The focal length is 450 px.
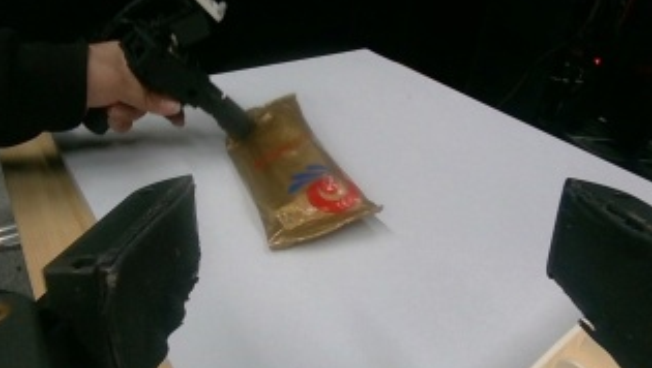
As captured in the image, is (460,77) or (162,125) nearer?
(162,125)

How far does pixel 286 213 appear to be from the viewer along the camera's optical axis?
0.350m

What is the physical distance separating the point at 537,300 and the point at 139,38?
0.372 metres

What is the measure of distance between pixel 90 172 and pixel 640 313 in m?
0.430

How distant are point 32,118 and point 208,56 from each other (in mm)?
1086

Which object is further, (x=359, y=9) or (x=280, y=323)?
(x=359, y=9)

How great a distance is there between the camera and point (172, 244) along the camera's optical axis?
8.2 centimetres

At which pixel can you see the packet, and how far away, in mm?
(303, 185), 376 mm

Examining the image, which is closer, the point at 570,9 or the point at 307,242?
the point at 307,242

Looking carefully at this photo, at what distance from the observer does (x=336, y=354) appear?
27.4 cm

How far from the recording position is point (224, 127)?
1.419 feet

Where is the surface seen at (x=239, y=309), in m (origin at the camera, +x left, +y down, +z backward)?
(0.057, 0.083, -0.297)

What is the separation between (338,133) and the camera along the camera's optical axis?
508mm

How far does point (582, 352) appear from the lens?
0.229m

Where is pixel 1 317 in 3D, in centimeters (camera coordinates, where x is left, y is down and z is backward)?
(4.3, 1.8, -5.9)

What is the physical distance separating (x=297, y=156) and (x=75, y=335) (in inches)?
13.74

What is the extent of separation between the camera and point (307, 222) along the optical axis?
0.345m

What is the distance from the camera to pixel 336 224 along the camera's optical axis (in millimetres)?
351
